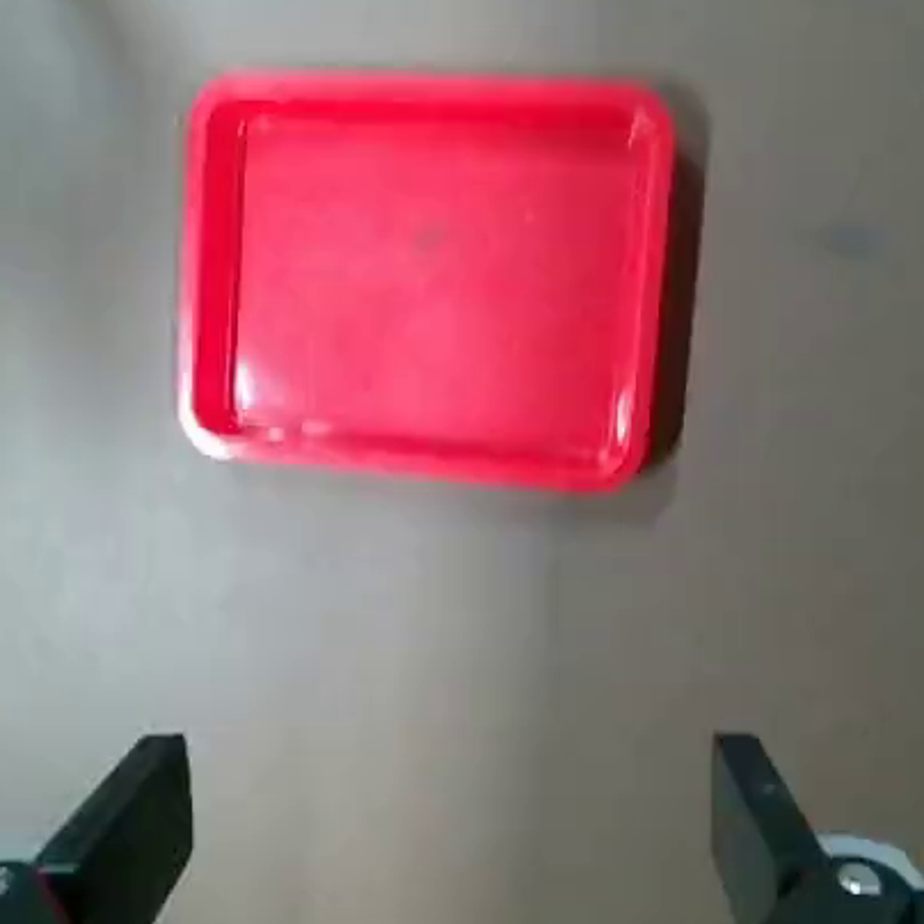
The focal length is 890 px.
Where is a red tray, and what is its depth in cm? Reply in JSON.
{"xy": [424, 257], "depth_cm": 62.2}
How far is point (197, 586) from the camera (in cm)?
67.5
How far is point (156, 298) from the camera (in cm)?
66.0
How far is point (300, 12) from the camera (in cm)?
62.3
